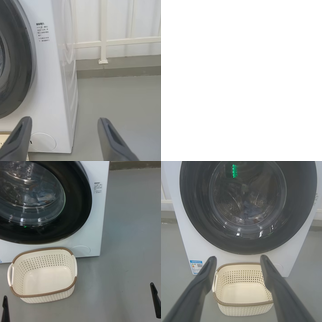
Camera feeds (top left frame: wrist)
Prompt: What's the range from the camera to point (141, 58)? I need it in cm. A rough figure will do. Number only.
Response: 136

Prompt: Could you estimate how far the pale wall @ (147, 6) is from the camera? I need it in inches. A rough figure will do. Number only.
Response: 47

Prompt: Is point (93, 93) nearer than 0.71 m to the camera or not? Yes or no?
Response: No.

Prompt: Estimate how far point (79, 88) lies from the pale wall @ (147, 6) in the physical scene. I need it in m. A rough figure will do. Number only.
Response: 0.71

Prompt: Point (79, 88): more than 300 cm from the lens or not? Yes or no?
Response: No.

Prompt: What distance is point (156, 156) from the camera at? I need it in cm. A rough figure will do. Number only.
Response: 61

